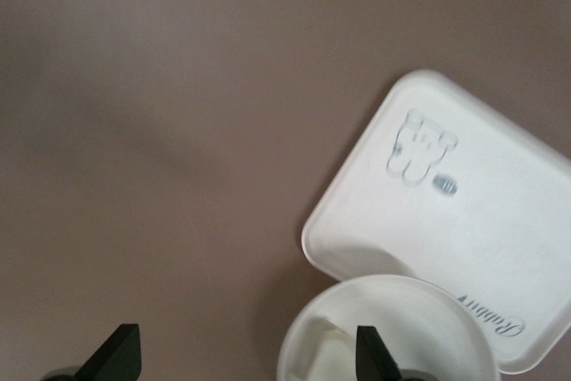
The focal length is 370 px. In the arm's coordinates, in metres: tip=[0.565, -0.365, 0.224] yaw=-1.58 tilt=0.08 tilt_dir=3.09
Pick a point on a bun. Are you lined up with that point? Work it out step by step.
Bun: pixel (330, 373)
Spot straight below the gripper: (262, 229)
Offset right in the image ≈ 0.066 m
Offset up in the image ≈ -0.141 m
Image right, in the arm's axes = (cos(yaw), sin(yaw)) = (cos(-1.58), sin(-1.58)) = (-0.009, -1.000)
Image up, in the arm's axes = (-sin(yaw), cos(yaw)) = (1.000, -0.009)
Move = offset right × image right + offset up × image up = 0.066 × (-0.009, -1.000) + (-0.141) × (1.000, -0.009) = (-0.142, -0.065) m
New position = tip + move = (0.565, -0.365) + (-0.142, -0.065) = (0.423, -0.430) m
Length of the move = √((-0.142)² + (-0.065)²) = 0.156 m
Lined up (within 0.02 m)? 0.156 ≥ 0.02, so no
